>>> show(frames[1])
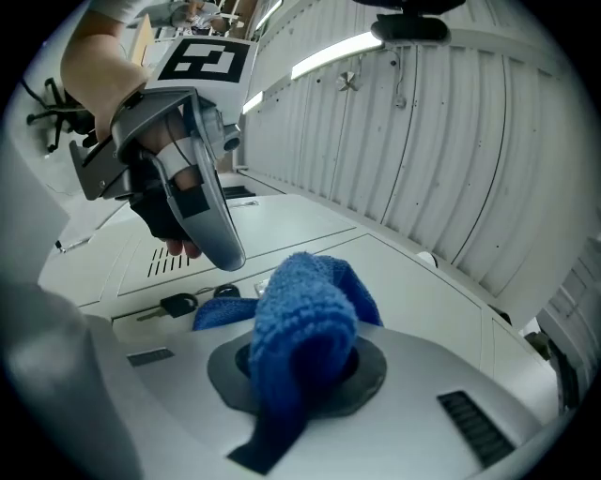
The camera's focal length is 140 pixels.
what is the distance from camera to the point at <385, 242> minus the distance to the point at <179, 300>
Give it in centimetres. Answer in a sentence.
The distance from the camera to the point at <385, 242> minus the distance to the point at <179, 300> comes out to 15.5 cm.
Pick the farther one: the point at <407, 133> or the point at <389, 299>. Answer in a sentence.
Of the point at <407, 133> and the point at <389, 299>, the more remote from the camera is the point at <407, 133>.
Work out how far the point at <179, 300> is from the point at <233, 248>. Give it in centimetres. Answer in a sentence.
The distance of the point at <179, 300> from the point at <233, 248> is about 8.9 cm.
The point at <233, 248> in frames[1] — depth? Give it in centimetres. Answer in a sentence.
From the lens, the point at <233, 248> in frames[1] is about 10.3 cm away.
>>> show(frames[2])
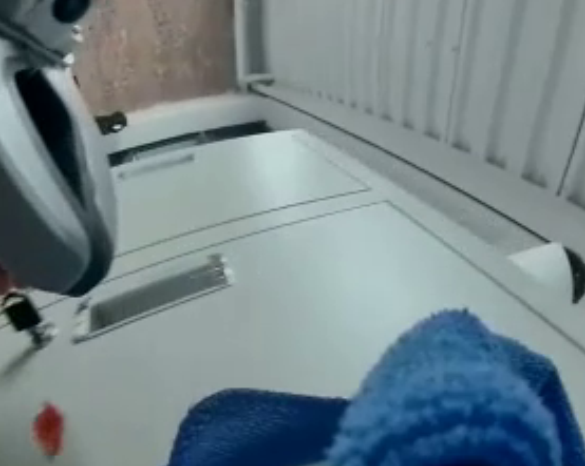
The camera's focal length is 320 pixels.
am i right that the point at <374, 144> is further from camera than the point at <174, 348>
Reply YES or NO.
YES
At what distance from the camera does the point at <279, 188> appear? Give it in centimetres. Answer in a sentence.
Along the camera's viewing axis, the point at <279, 188> is 33.4 cm out.
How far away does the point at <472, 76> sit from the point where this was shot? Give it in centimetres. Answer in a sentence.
The point at <472, 76> has a depth from the camera of 132.4 cm.
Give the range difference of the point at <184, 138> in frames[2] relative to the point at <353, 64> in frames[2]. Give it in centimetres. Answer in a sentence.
The extra depth of the point at <184, 138> in frames[2] over the point at <353, 64> in frames[2] is 177.5 cm.
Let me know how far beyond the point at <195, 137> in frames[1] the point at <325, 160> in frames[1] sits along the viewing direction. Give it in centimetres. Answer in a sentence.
Seen from the camera, the point at <325, 160> in frames[1] lies further off than the point at <195, 137> in frames[1] by about 158.7 cm.
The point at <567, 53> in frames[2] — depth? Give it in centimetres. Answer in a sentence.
From the lens, the point at <567, 53> in frames[2] is about 83.0 cm away.
